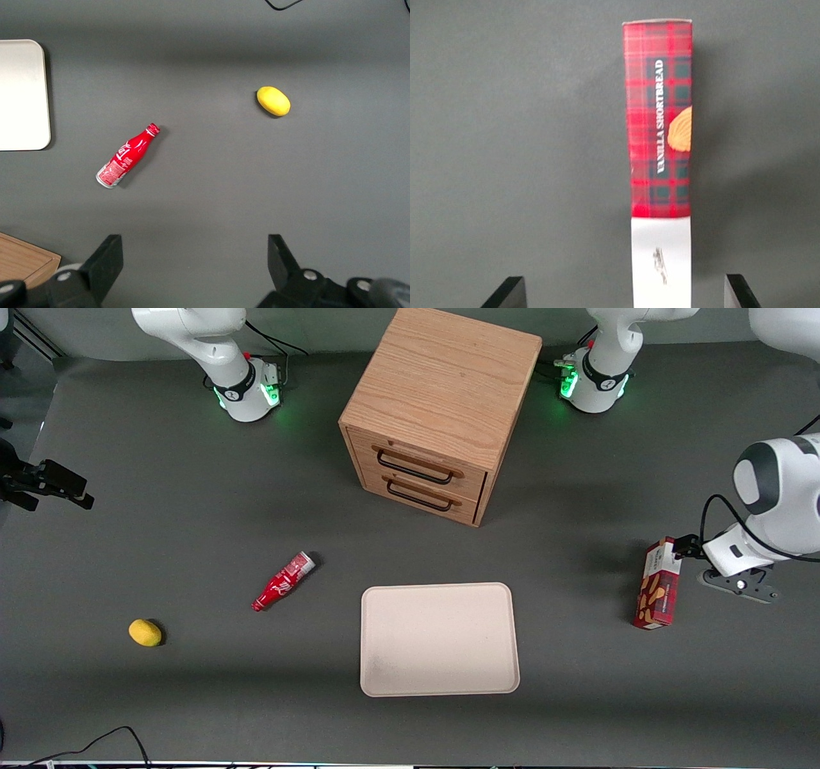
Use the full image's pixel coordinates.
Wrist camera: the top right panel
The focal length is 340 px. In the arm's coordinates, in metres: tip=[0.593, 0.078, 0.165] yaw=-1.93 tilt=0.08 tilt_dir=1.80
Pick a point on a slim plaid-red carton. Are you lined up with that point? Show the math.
Slim plaid-red carton: at (661, 155)
Going straight down, the gripper lands at: (635, 228)
Gap right in the picture ≈ 0.017 m
Gap up in the picture ≈ 0.049 m
Picture right, in the arm's axes = (cos(yaw), sin(yaw)) = (cos(-1.93), sin(-1.93)) = (-0.352, -0.936)
Picture up, in the arm's axes = (-sin(yaw), cos(yaw)) = (0.936, -0.352)
Move = gap right × picture right + gap up × picture up = 0.017 × (-0.352, -0.936) + 0.049 × (0.936, -0.352) = (0.040, -0.033) m
New position = tip + move = (0.593, 0.078) + (0.040, -0.033) = (0.633, 0.045) m
Length of the move = √(0.040² + (-0.033)²) = 0.052 m
Lined up (within 0.02 m)? 0.052 ≥ 0.02, so no
